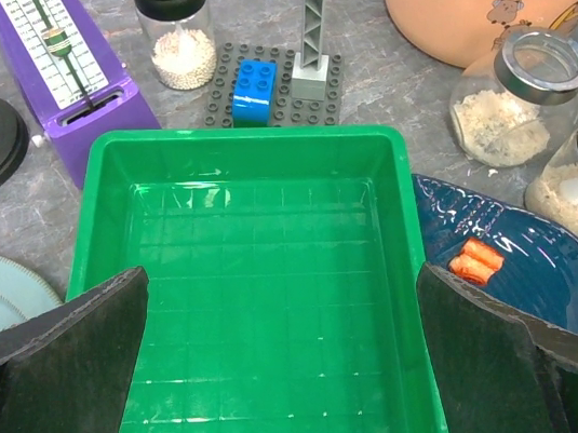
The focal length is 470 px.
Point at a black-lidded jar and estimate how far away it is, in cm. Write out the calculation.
Location: (185, 18)
Edge pixels: (143, 28), (210, 16)
Span in pixels = √((210 − 143)² + (28 − 16)²) = 68 px
Real span ≈ 5.9 cm
Depth = focal length × real span / span in pixels = 470 × 5.9 / 68 = 40.8 cm
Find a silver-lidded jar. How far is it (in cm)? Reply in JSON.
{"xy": [515, 103], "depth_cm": 36.4}
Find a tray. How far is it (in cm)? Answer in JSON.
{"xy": [260, 216], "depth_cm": 40.2}
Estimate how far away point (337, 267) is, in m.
0.384
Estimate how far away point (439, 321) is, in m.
0.129
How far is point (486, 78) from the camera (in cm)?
37.8
